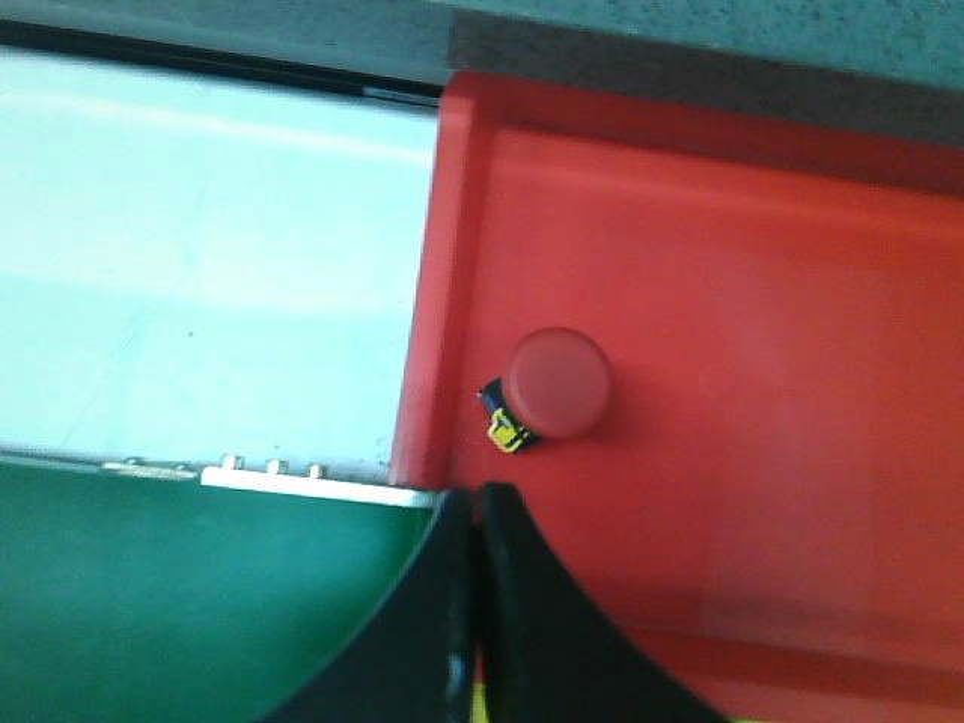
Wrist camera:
To grasp the red button, what opening width is needed, in cm?
around 3.8 cm
Please give distance of the red button at column 559, row 380 from the green belt at column 181, row 603. Report lengths in cm.
around 14.1 cm
At what distance from the camera does the red tray appear, in cm?
around 32.2 cm
